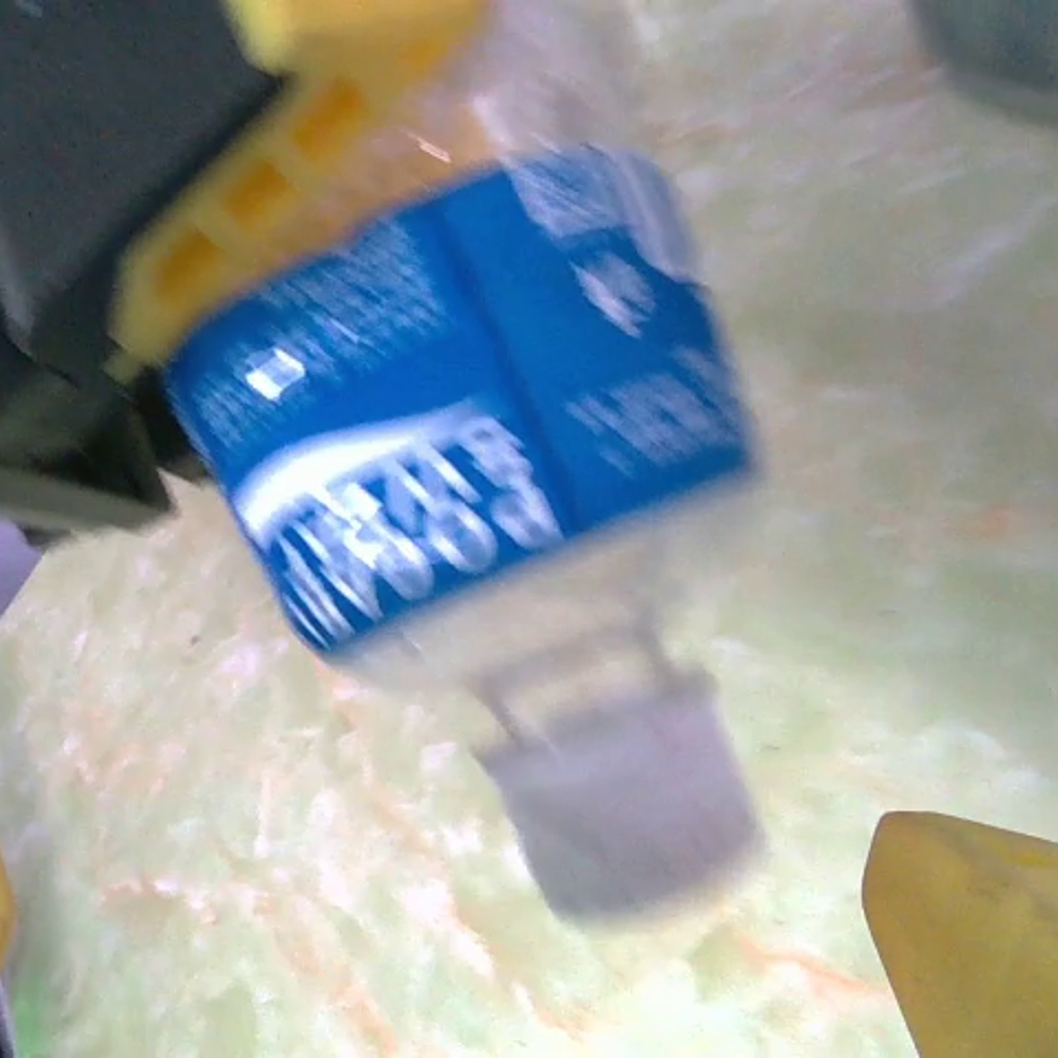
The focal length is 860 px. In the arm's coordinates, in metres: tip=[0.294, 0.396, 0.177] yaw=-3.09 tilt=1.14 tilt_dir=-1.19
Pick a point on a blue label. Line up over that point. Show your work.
Blue label: at (497, 375)
Where the gripper would land: (837, 987)
Gap right in the image ≈ 0.026 m (as if seen from straight overhead; perspective puts the point's pixel left of the landing spot)
Gap up in the image ≈ 0.041 m
Image right, in the arm's axes = (cos(yaw), sin(yaw)) = (cos(-3.09), sin(-3.09)) = (-0.999, -0.052)
Image up, in the arm's axes = (-sin(yaw), cos(yaw)) = (0.052, -0.999)
Move = gap right · image right + gap up · image up = 0.026 · (-0.999, -0.052) + 0.041 · (0.052, -0.999) = (-0.024, -0.042) m
Target = tip + move = (0.294, 0.396) + (-0.024, -0.042) = (0.270, 0.354) m
Length of the move = √((-0.024)² + (-0.042)²) = 0.048 m
Lined up already (within 0.02 m)? 0.048 ≥ 0.02, so no
